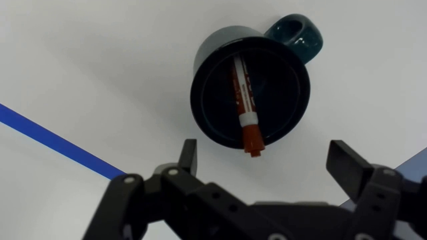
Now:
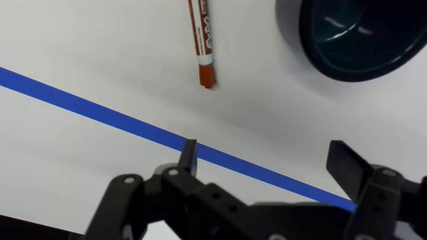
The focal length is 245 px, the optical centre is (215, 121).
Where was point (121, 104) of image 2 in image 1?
[30, 110]
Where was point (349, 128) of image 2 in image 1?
[246, 175]
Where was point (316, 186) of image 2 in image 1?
hidden
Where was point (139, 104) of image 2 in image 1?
[50, 115]
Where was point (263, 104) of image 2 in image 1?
[174, 140]
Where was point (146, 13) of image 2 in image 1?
[73, 35]
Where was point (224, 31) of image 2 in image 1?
[147, 71]
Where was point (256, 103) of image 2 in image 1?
[168, 138]
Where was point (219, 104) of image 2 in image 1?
[133, 132]
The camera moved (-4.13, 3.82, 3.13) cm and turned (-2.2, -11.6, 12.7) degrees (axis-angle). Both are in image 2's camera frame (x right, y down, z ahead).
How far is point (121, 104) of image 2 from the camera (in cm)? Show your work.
Same point in image 1: (30, 110)
Lens distortion: small
Corrected for the turn = (30, 110) rotated by (2.2, 11.6, -12.7) degrees = (99, 134)
Parallax in y = 134 - 104 = 30 px
Pixels from centre = 134 - 121 = 13 px
Depth = (focal length * move down - pixels from centre * move ahead) / parallax = (245 * 3.82 - 13 * 3.13) / 30 = (935.9 - 40.69) / 30 = 895.21 / 30 = 29.8 cm
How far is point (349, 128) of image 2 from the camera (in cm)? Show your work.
Same point in image 1: (246, 175)
Lens distortion: small
Corrected for the turn = (246, 175) rotated by (2.2, 11.6, -12.7) degrees = (308, 154)
Parallax in x = 308 - 349 = -41 px
Pixels from centre = 308 - 215 = 93 px
Depth = (focal length * move right - pixels from centre * move ahead) / parallax = (245 * (-4.13) - 93 * 3.13) / (-41) = (-1011.85 - 291.09) / (-41) = -1302.94 / (-41) = 31.8 cm
